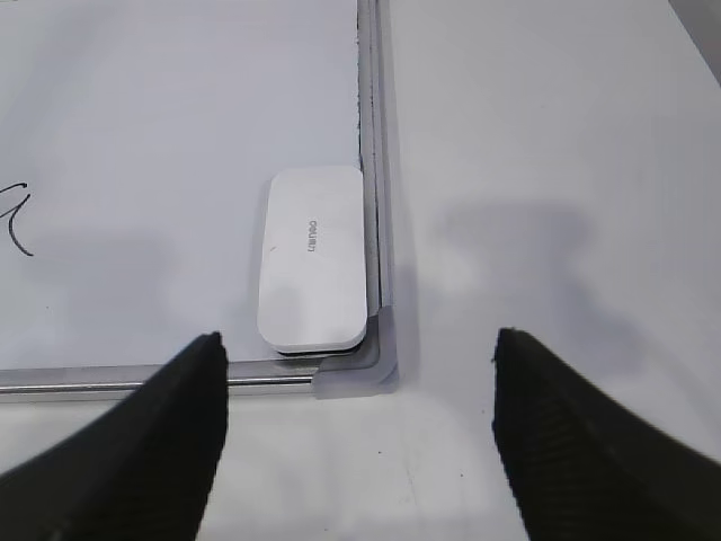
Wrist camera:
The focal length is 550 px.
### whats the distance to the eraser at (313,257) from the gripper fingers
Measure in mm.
202

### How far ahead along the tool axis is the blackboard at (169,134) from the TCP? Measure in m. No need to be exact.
0.35

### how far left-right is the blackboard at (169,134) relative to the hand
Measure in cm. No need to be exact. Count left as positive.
14

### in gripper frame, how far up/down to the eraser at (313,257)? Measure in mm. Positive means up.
-63

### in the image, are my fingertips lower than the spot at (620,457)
no

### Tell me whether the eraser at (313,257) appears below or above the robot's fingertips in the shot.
above

